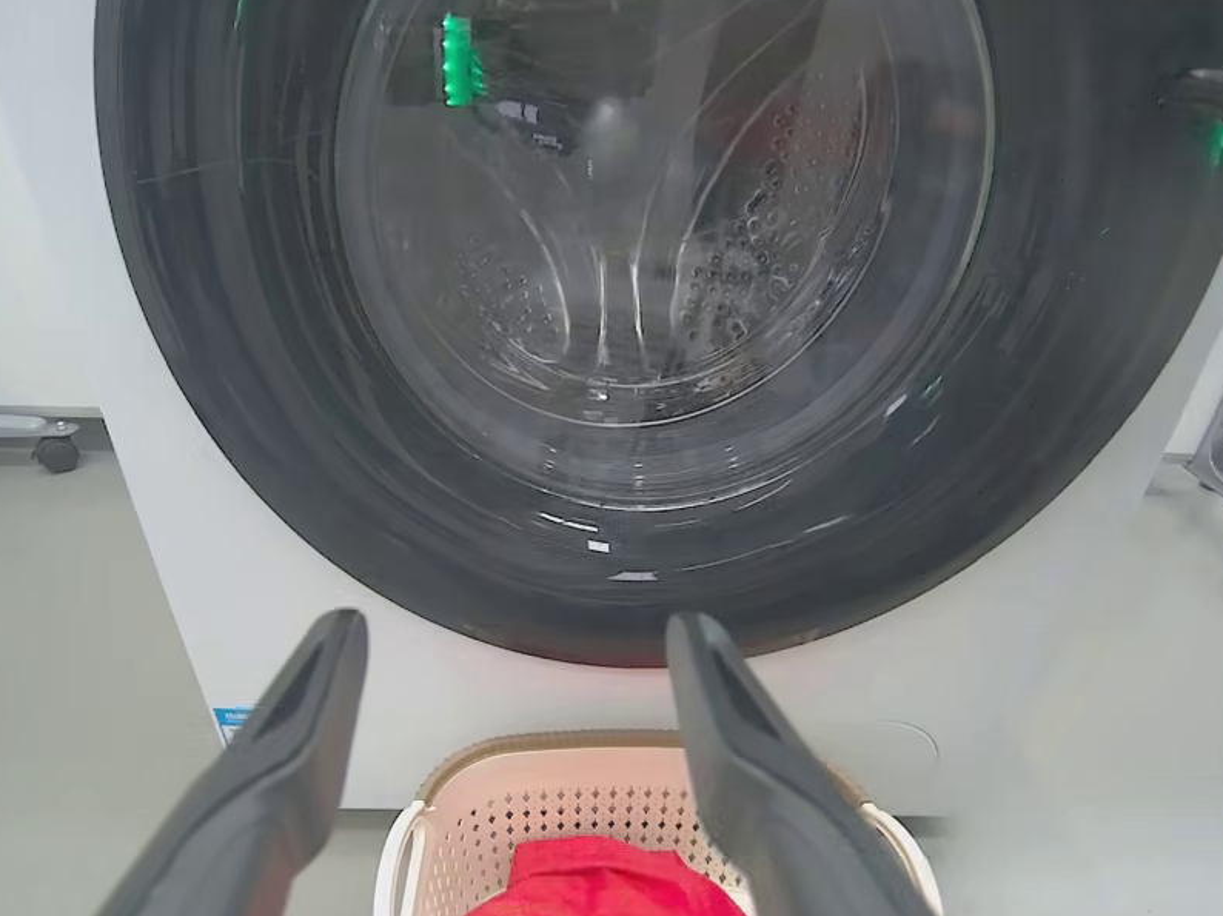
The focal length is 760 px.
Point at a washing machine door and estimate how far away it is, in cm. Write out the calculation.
Position in the image: (237, 356)
Endpoints: (147, 317), (1189, 317)
Size in the image = 1189 - 147 = 1042 px
Physical size ≈ 45.9 cm
Distance from the camera = focal length * physical size / size in the image = 760 * 45.9 / 1042 = 33.5 cm
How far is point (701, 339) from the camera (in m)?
0.413
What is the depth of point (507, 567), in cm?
41.8
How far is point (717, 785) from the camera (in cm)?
8.2
